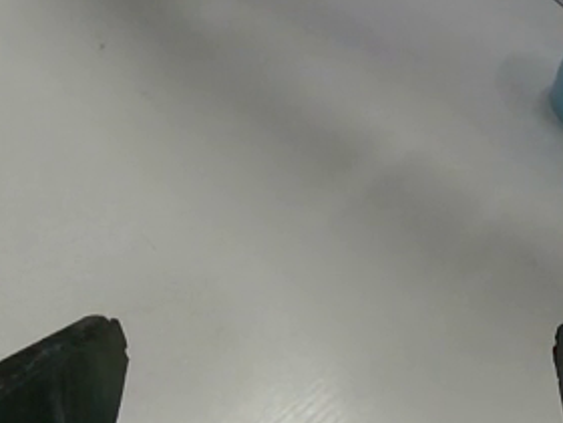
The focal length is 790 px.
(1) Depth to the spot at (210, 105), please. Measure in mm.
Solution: Around 558mm
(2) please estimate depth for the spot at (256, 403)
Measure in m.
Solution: Around 0.427m
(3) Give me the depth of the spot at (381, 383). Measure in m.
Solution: Around 0.454m
